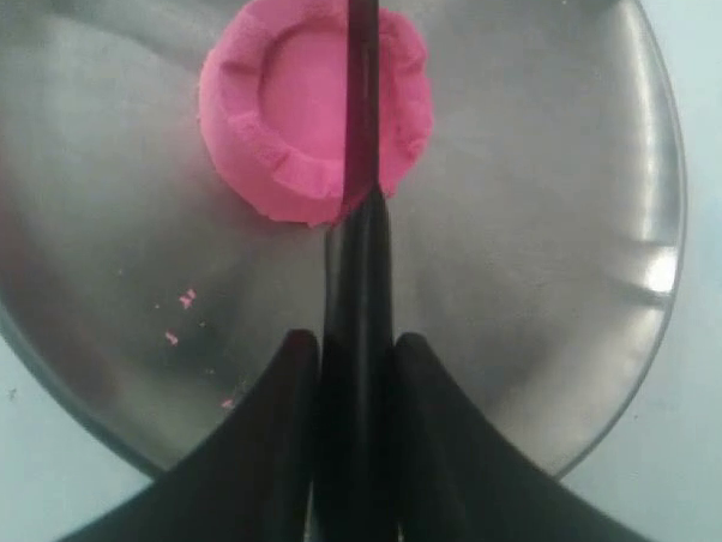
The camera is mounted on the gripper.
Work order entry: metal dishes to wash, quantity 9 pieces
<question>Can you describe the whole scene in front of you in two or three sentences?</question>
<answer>A shiny, round metal plate rests on a pale surface, with a round pink moulded lump and a few pink crumbs on it. A long, dark object runs up the middle of the view, between two blurry dark gripper fingers at the bottom, and passes in front of the pink lump.</answer>
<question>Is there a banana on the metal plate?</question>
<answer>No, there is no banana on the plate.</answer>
<question>Need to know the nearer one: the steel plate located at (x=563, y=222) or pixel (x=73, y=162).</question>
<answer>pixel (x=73, y=162)</answer>
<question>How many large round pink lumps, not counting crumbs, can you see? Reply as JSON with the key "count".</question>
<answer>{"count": 1}</answer>
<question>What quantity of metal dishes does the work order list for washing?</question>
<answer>The work order lists 9 pieces.</answer>
